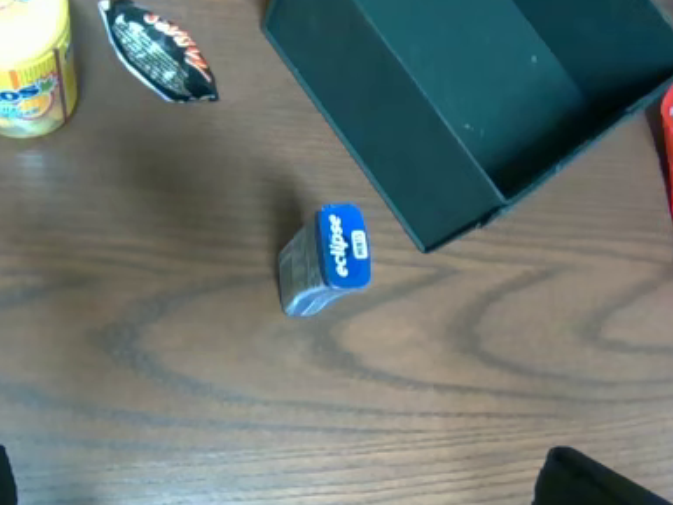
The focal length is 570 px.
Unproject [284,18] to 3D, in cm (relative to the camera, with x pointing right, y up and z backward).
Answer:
(-3.3, 14.1, -34.5)

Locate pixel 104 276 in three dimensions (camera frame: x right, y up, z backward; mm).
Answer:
(-124, -13, -289)

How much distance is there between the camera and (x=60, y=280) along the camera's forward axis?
0.919ft

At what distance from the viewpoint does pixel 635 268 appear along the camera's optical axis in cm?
42.5

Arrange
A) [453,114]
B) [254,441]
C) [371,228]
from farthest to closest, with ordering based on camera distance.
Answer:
[453,114] > [371,228] > [254,441]

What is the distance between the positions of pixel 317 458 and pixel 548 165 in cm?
25.9

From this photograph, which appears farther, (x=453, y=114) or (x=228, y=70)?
(x=453, y=114)

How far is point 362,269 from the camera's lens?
260 mm

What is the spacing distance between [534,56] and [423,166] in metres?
0.182

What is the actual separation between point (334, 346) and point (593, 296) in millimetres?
192

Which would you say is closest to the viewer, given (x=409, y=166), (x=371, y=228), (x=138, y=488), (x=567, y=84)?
(x=138, y=488)

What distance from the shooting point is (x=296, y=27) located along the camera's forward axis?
1.121ft

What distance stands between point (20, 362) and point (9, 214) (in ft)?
0.256

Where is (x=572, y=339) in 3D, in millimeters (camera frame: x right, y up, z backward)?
(152, -58, -388)

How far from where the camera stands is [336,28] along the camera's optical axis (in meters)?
0.319

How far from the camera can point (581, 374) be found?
0.383 meters

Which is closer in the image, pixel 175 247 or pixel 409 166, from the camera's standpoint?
pixel 175 247

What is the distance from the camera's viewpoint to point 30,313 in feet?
0.886

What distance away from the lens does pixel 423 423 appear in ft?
1.093

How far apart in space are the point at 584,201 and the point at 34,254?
0.364m

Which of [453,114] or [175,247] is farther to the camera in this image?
[453,114]

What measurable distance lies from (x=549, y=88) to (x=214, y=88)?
0.825 ft

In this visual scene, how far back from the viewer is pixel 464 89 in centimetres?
41.0
